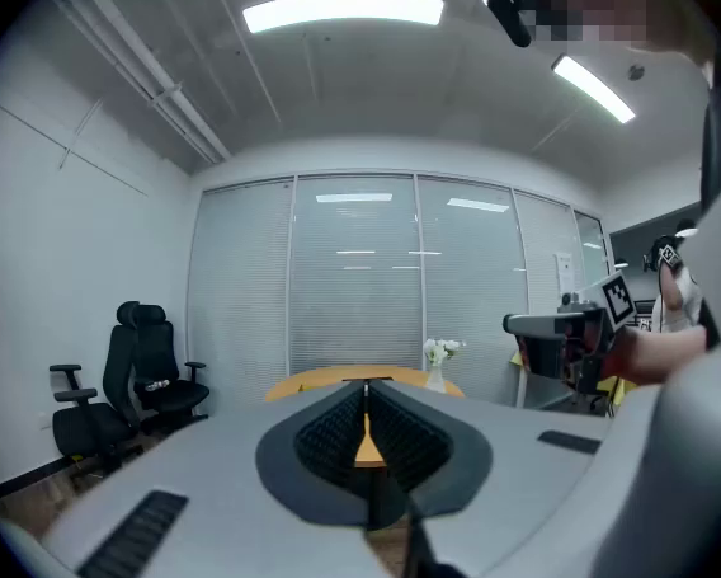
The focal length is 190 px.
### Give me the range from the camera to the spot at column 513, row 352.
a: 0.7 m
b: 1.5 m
b: 1.5 m

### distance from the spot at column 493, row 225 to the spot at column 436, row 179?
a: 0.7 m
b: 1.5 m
a: 0.7 m

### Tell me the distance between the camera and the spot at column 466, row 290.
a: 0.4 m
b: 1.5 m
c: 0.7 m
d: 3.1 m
b: 1.5 m

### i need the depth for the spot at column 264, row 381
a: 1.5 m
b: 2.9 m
a: 1.5 m

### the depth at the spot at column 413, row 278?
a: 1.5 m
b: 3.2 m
a: 1.5 m

